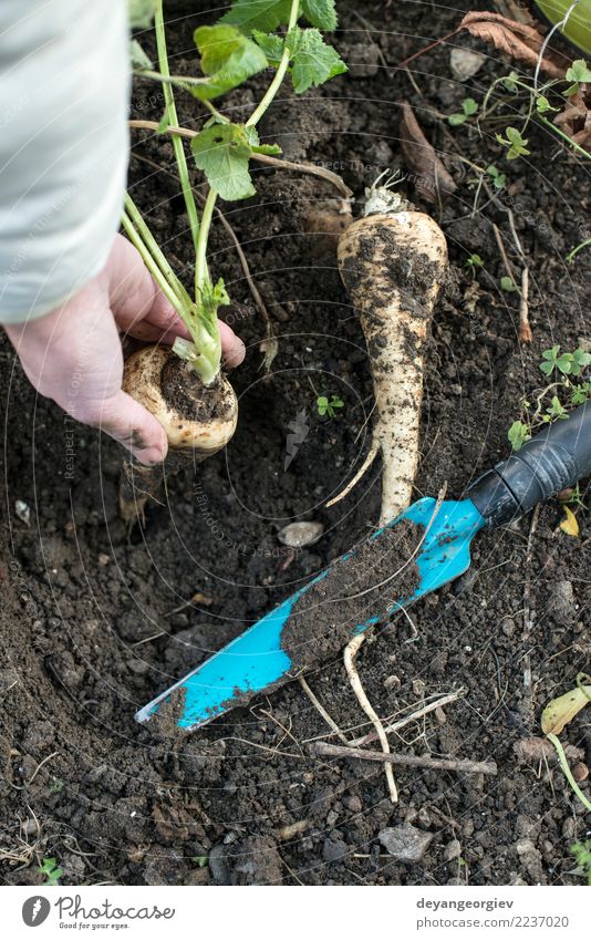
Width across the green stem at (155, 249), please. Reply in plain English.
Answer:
0.5 centimeters
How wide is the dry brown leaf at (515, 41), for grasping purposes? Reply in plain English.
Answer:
Somewhere near 1.8 centimeters.
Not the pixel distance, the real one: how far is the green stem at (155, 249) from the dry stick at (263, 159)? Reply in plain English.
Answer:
About 7.5 centimeters apart.
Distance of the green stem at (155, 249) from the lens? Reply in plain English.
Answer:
About 57.1 centimeters from the camera.
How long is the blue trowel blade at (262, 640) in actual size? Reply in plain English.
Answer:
18.9 centimeters.
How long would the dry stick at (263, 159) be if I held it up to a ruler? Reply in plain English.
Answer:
Probably 12.1 centimeters.
